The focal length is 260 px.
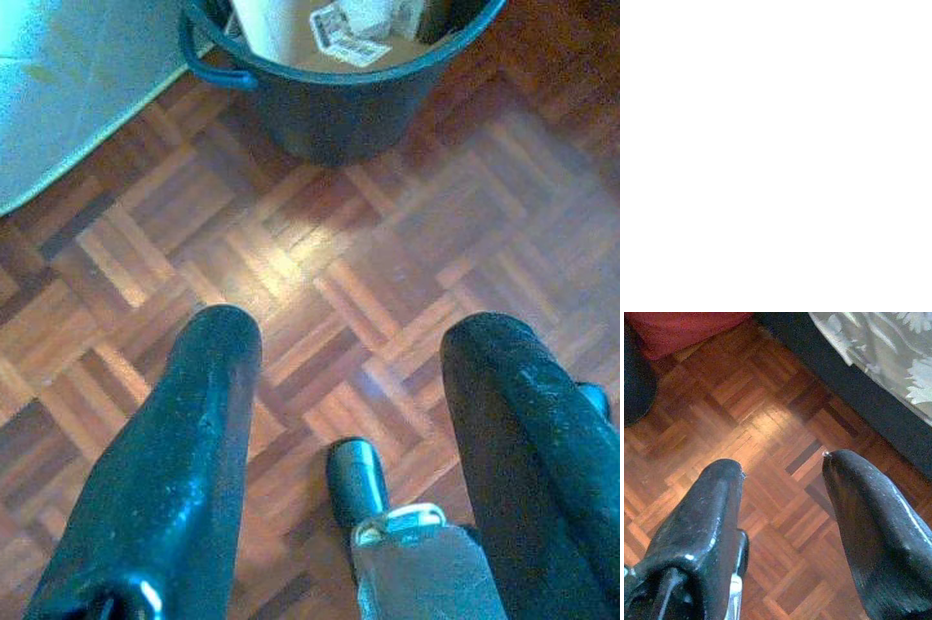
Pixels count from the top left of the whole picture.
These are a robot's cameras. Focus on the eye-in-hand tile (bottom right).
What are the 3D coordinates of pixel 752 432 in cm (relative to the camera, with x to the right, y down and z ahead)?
(-7.1, -9.0, 70.7)

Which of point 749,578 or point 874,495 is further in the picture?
point 749,578

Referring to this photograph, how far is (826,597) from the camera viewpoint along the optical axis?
25.97 inches

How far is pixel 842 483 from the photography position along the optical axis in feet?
0.271

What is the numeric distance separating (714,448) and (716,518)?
26.02 inches

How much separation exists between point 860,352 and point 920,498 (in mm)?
430

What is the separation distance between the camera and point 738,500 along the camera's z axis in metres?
0.086

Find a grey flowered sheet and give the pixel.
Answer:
(910, 369)

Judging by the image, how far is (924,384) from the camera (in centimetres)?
44.1

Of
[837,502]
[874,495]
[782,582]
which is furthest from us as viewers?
[782,582]

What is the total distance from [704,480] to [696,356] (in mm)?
759

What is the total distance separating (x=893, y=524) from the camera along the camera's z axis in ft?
0.192

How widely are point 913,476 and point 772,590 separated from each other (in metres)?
0.484

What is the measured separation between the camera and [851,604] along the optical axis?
657 millimetres

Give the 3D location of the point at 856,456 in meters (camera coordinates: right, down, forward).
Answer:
(0.026, -0.003, 0.086)

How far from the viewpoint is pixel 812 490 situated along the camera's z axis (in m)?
0.691

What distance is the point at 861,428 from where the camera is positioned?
2.327 feet

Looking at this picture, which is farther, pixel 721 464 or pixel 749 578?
pixel 749 578
